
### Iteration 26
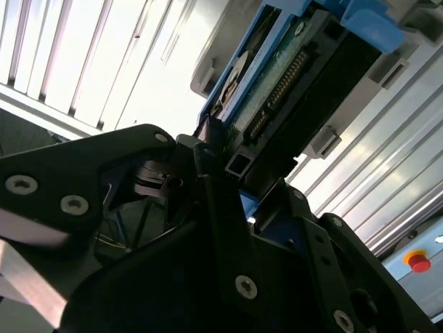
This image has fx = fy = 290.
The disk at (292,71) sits 0.106 m from the camera.

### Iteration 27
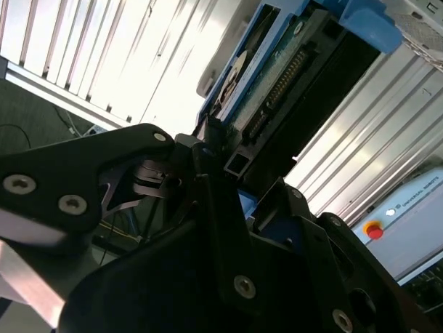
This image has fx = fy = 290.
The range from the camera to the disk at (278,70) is 0.115 m.
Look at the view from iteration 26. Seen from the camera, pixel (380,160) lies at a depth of 0.421 m.

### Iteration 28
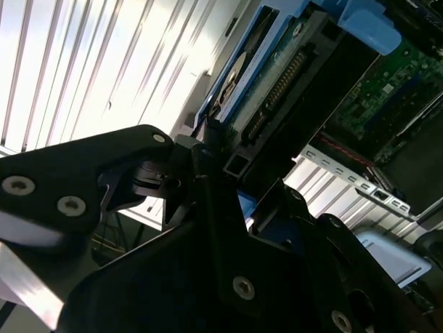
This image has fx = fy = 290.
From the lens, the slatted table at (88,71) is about 0.476 m away.

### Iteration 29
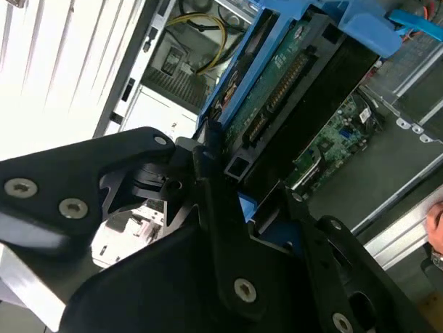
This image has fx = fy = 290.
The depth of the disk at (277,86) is 0.114 m.
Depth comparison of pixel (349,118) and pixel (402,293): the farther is pixel (349,118).

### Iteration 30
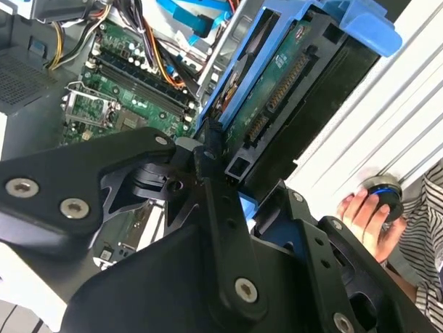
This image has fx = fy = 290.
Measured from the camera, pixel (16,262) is 0.063 m away.
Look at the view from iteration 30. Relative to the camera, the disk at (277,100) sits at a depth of 0.116 m.
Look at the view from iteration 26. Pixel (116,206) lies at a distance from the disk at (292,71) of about 0.081 m.
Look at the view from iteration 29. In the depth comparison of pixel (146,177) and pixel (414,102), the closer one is pixel (146,177).
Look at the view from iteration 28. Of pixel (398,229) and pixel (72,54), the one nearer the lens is pixel (72,54).
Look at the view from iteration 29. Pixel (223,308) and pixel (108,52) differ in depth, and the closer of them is pixel (223,308).
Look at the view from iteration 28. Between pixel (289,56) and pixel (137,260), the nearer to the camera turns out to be pixel (137,260).
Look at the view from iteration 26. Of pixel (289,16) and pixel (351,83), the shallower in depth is pixel (351,83).
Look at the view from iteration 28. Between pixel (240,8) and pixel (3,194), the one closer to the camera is pixel (3,194).
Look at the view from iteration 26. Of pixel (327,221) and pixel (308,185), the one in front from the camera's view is pixel (327,221).
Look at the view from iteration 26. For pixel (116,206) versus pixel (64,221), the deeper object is pixel (116,206).
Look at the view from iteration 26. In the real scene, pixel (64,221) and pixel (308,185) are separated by 0.419 m, point to point.
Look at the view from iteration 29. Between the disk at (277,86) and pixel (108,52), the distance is 0.397 m.
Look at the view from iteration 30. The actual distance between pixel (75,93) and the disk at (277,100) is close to 0.367 m.
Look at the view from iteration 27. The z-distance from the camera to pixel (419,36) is 0.354 m.
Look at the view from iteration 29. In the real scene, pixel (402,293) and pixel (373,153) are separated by 0.382 m, point to point.
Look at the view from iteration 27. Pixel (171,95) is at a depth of 0.506 m.
